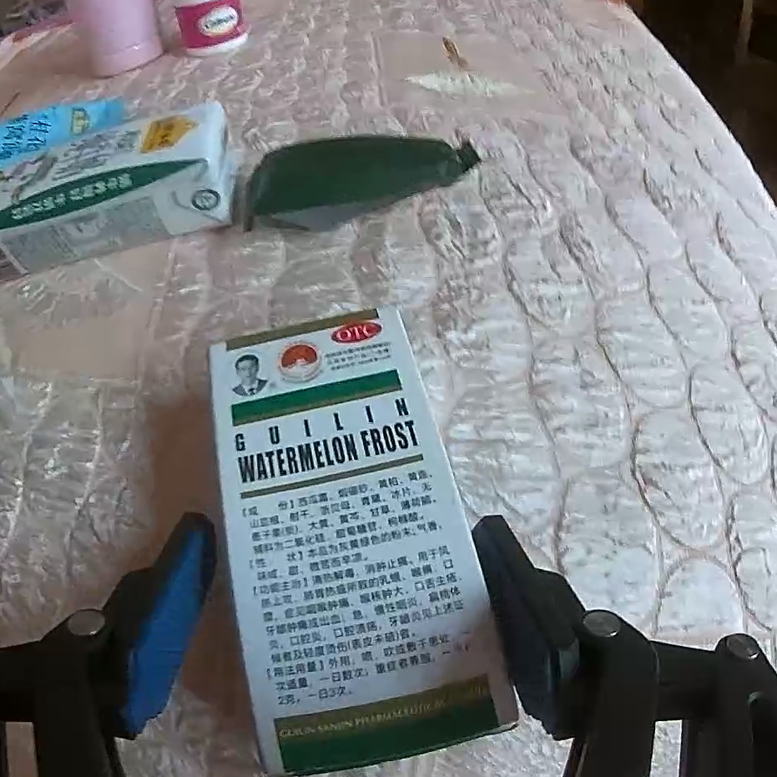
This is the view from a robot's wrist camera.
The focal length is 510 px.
1. Is the green-and-white box located at x=360, y=593's width under 7 centimetres? Answer yes or no.
yes
2. Camera-to-green-and-white box located at x=360, y=593 range, in cm?
9.2
